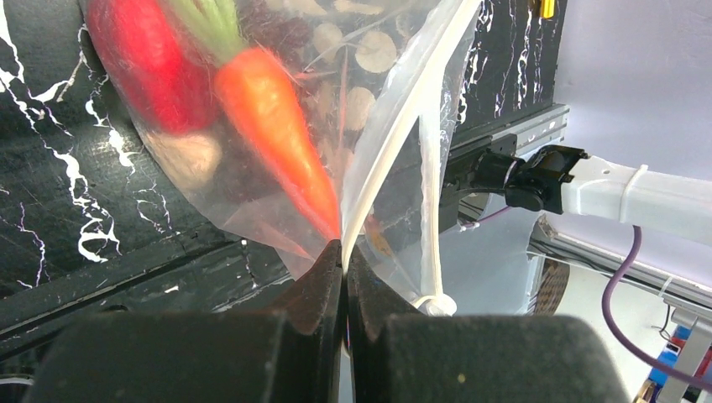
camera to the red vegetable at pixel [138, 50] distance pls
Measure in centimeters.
21.1 centimeters
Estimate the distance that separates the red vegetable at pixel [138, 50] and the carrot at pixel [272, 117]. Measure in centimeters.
8.8 centimeters
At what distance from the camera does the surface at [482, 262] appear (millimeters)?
706 millimeters
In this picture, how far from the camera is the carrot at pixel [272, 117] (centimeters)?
21.1 centimeters
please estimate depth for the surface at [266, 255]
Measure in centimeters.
38.3 centimeters
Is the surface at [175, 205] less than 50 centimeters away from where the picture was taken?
yes
